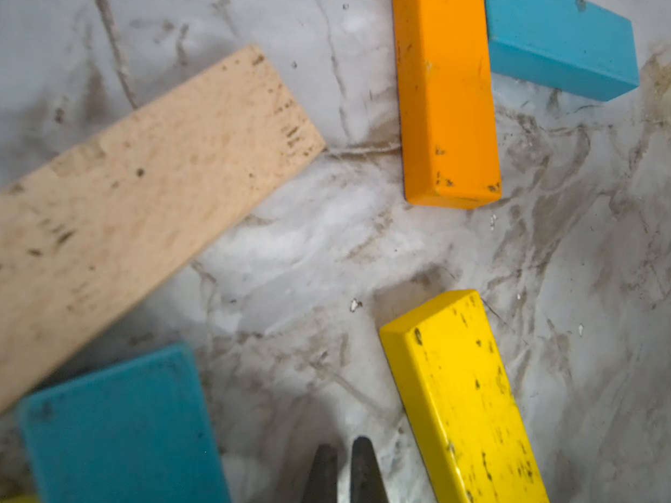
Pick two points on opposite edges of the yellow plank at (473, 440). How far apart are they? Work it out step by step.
Real span: about 3.2 cm
Endpoints: (423, 458), (523, 424)
Span in the image = sqrt((523 - 423)^2 + (458 - 424)^2) = 106 px
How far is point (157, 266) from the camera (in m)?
0.074
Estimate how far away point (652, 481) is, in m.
0.157
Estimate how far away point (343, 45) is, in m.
0.115
